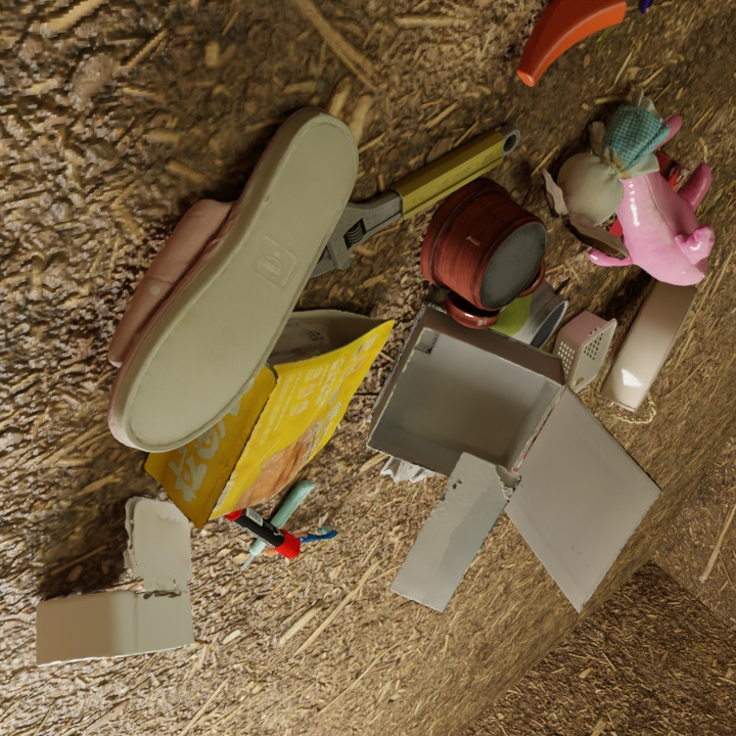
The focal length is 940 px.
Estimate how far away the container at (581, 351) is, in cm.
136.0
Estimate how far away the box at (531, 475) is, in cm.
95.1
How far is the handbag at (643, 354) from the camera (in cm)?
146.5
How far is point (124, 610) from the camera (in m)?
0.76
